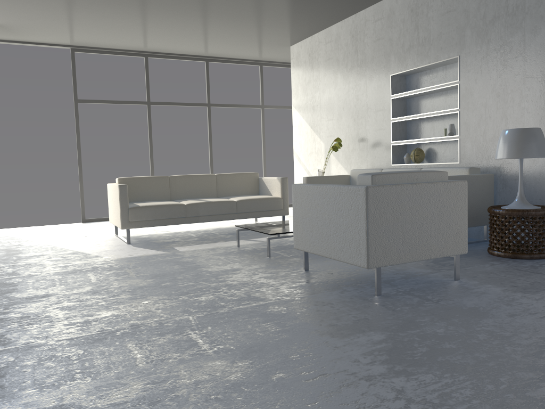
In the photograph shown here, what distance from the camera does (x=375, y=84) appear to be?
5.39 metres

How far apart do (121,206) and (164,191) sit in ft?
2.71

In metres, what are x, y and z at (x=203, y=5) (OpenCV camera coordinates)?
(-0.76, -2.18, 5.17)

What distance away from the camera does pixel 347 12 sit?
557cm

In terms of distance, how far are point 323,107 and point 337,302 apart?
171 inches

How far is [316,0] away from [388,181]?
330 cm

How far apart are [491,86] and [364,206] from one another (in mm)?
2341

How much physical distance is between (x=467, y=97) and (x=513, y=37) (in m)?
0.62

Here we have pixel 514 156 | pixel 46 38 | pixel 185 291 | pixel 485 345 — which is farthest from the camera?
pixel 46 38

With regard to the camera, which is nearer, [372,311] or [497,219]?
[372,311]

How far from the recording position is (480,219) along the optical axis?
3997 millimetres

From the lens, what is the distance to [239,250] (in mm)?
4091

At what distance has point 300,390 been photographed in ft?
4.92

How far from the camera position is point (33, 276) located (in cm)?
333

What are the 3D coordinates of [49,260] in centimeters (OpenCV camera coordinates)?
(-186, 46, 394)

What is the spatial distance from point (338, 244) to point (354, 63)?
11.9 ft

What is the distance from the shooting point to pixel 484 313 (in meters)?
2.18

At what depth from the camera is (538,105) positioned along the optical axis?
3.68 meters

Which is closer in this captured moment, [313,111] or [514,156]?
[514,156]

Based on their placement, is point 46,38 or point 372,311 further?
point 46,38

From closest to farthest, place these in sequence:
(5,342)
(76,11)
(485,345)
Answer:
(485,345)
(5,342)
(76,11)

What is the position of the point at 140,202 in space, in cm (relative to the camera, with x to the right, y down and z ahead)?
(-144, -3, 514)

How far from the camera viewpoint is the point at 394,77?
517 centimetres
